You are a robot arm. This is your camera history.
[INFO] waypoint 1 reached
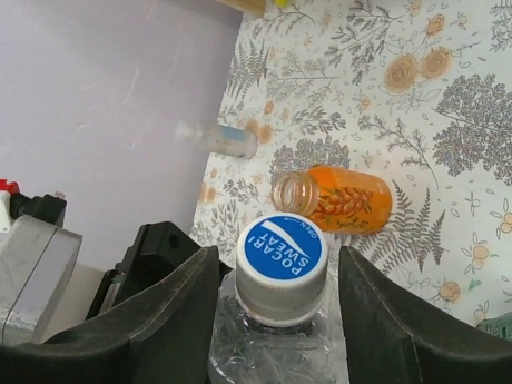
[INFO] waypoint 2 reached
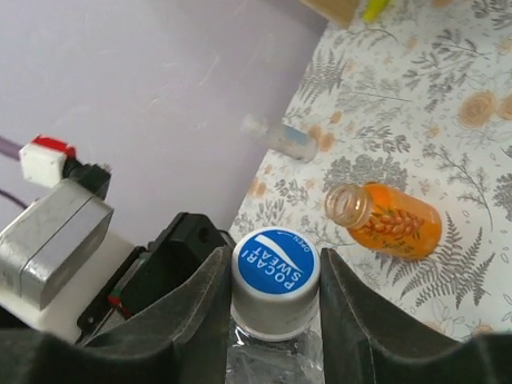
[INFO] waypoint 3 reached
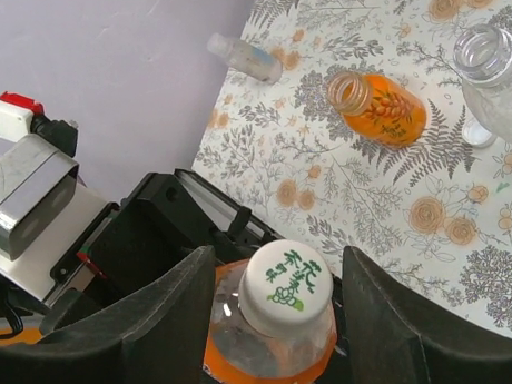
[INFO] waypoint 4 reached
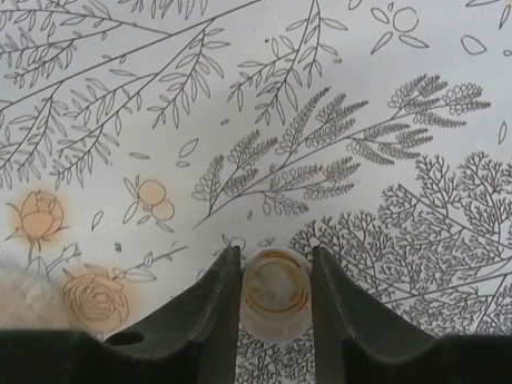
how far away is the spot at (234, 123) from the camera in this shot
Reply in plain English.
About 15.4 cm from the camera.
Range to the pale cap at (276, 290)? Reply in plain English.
That's 15.5 cm.
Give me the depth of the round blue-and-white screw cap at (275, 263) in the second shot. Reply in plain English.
I'd say 12.4 cm.
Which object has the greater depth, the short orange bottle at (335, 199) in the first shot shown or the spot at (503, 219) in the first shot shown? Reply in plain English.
Probably the short orange bottle at (335, 199) in the first shot shown.
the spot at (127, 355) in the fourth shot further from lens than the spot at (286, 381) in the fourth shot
No
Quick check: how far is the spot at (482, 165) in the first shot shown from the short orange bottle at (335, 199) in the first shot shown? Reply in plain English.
They're about 12.7 cm apart.
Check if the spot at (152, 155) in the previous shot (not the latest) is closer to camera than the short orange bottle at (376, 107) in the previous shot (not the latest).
No
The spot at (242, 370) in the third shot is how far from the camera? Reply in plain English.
Its depth is about 16.9 cm.
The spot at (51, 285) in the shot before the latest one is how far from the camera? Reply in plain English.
The spot at (51, 285) in the shot before the latest one sits about 20.9 cm away.
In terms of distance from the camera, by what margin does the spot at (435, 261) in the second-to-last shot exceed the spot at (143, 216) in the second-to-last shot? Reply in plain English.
Approximately 19.9 cm.
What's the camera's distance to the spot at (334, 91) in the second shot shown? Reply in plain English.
Depth: 66.4 cm.
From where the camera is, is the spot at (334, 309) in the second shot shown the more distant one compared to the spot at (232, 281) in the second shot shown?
No
